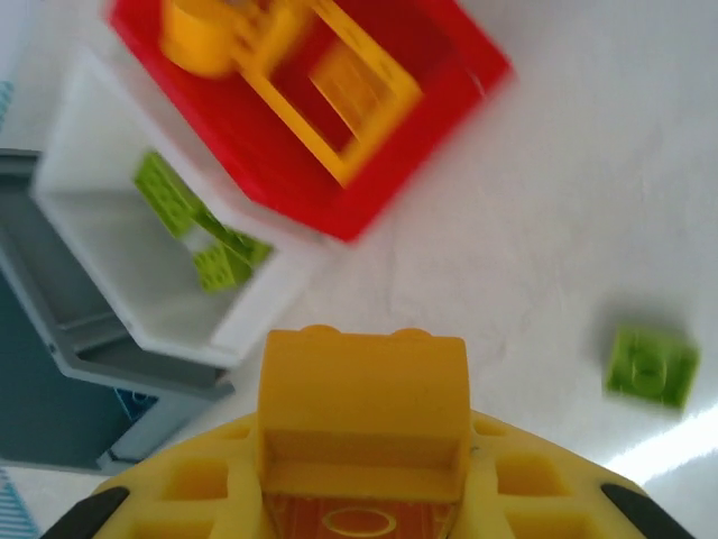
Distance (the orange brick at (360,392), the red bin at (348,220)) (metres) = 0.176
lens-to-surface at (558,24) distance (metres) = 0.207
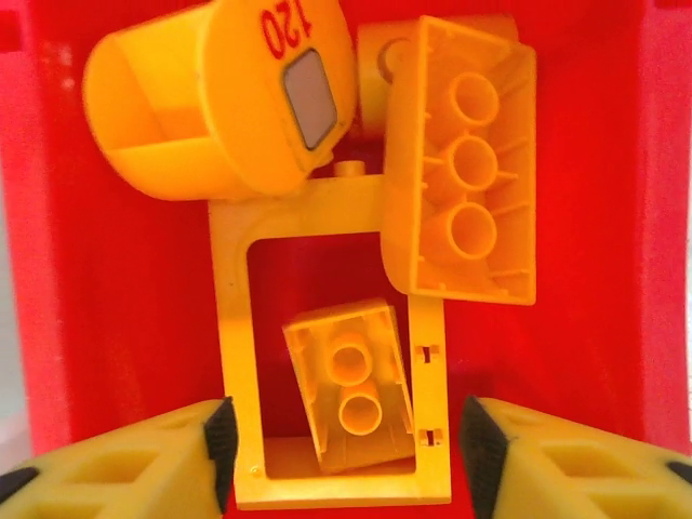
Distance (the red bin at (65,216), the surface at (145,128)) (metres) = 0.023
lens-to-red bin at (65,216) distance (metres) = 0.077
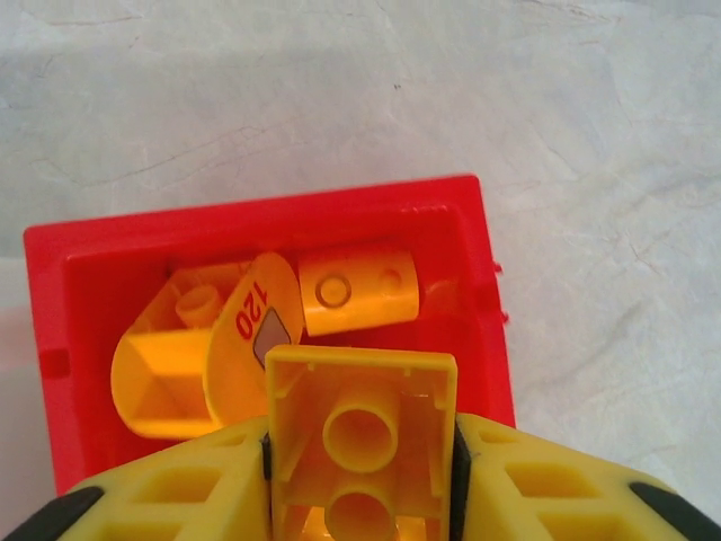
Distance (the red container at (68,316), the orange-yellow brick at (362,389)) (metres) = 0.080
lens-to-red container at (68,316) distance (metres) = 0.108
